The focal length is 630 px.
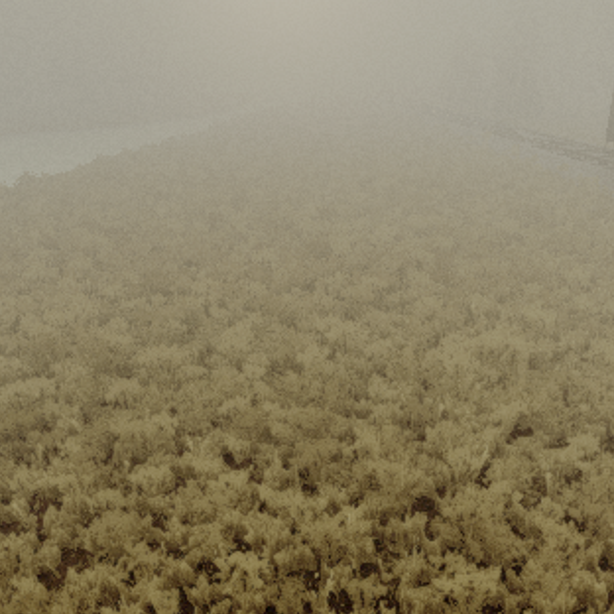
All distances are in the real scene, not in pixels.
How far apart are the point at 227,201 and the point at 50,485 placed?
16.0m

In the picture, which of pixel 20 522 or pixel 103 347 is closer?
pixel 20 522

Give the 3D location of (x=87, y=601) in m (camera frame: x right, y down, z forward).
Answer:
(-2.15, 2.90, 5.90)

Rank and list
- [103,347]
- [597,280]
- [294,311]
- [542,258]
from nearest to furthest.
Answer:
[103,347]
[294,311]
[597,280]
[542,258]

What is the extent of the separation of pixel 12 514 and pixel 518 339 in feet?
25.6

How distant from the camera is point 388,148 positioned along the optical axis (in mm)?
34863

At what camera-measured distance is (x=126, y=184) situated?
27027 mm

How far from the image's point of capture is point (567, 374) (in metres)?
9.35

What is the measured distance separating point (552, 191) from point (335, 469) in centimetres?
1889

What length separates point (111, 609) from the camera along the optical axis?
569 cm

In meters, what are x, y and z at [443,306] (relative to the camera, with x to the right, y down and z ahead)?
(2.88, 0.06, 13.23)

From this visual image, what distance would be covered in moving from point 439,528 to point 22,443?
5725 mm

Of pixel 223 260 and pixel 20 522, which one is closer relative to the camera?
pixel 20 522

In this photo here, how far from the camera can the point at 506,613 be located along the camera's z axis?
560 centimetres

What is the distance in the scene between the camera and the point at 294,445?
27.5 feet

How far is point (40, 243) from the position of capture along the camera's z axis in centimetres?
1842

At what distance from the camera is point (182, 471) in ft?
26.6

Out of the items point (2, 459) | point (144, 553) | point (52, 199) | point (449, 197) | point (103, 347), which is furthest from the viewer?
point (52, 199)

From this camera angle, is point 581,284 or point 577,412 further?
point 581,284

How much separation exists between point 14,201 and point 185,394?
1757cm
